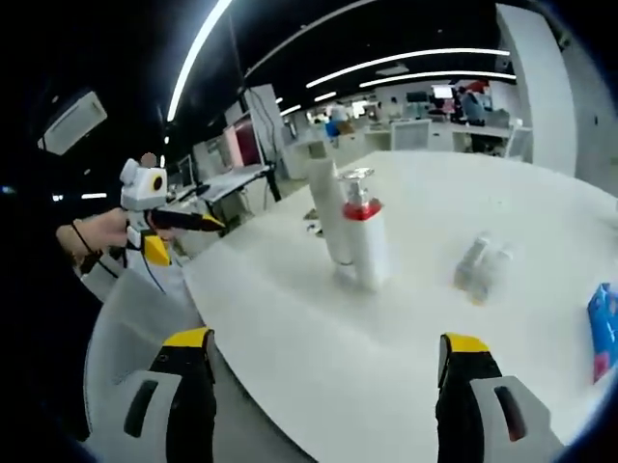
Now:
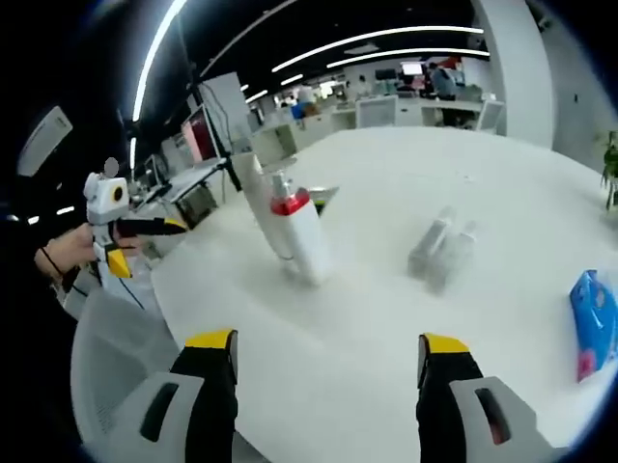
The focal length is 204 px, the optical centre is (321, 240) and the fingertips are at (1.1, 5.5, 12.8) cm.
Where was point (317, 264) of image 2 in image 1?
[378, 271]
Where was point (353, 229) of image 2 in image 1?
[403, 244]
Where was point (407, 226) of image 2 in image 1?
[451, 243]
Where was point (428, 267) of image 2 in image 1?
[472, 279]
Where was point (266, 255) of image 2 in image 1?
[318, 259]
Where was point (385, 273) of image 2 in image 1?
[433, 283]
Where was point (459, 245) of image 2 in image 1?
[498, 261]
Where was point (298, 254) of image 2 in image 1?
[362, 259]
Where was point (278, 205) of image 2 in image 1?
[353, 211]
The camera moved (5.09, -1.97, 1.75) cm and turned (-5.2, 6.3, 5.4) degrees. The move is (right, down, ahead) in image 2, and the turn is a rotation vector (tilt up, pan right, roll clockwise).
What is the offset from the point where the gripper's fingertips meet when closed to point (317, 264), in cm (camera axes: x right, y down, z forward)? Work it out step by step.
Same point in image 1: (378, 271)
Lens distortion: small
Without the rotation = (378, 271) rotated by (5.2, -6.3, -5.4) degrees = (356, 247)
Shift in x = 356 - 317 = 39 px
Pixels from centre = 356 - 321 = 35 px
Depth = (focal length * move right - pixels from centre * move ahead) / shift = (204 * 5.09 - 35 * 1.75) / 39 = (1038.36 - 61.25) / 39 = 977.11 / 39 = 25.1 cm
Right of the camera = (x - centre x) * depth / focal length = (317 - 321) * 25.1 / 204 = -0.5 cm
Down from the camera = (y - centre y) * depth / focal length = (264 - 240) * 25.1 / 204 = 3.0 cm
Offset = (right, down, depth) - fingertips = (-0.5, 3.0, 25.1) - (1.1, 5.5, 12.8) = (-1.6, -2.5, 12.3) cm
Between the fingers? no
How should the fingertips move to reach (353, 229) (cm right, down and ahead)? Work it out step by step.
Same point in image 1: (403, 244)
Lens distortion: too large to triangulate
Depth: about 34.8 cm
Right of the camera: about 5.6 cm
Down from the camera: about -2.0 cm
Offset = (right, down, depth) - fingertips = (5.6, -2.0, 34.8) - (1.1, 5.5, 12.8) = (4.5, -7.5, 22.0) cm
Between the fingers? no
